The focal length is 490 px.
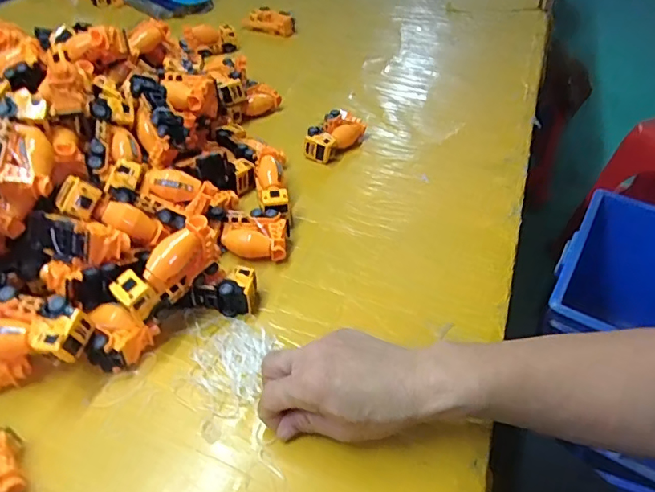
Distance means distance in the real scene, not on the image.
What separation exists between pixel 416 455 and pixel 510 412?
8.6 centimetres

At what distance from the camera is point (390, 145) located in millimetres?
746

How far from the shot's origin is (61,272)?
452mm

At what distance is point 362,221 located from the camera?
61.1 cm

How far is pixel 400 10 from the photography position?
1208 millimetres

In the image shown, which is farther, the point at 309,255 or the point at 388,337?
the point at 309,255

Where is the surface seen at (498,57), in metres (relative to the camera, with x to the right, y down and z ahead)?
(0.357, -0.392, 1.011)

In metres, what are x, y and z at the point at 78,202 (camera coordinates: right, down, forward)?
(-0.242, -0.042, 0.472)

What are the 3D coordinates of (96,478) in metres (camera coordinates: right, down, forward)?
(-0.181, 0.182, 0.381)

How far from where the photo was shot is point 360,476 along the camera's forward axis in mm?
377

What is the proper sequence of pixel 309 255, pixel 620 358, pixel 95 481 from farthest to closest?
1. pixel 309 255
2. pixel 95 481
3. pixel 620 358

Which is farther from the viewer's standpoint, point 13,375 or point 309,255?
point 309,255

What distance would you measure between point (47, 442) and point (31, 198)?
0.230 meters

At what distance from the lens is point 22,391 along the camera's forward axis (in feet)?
1.412

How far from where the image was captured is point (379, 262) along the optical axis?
55.5 cm

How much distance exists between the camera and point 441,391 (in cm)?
34.8

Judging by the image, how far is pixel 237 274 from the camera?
19.46 inches

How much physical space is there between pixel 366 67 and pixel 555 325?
0.584 metres

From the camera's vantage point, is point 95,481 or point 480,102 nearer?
point 95,481

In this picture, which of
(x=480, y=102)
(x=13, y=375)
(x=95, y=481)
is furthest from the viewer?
(x=480, y=102)

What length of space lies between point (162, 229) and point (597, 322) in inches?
23.31

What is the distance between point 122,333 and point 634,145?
1341 mm

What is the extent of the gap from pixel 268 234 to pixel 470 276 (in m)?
0.232
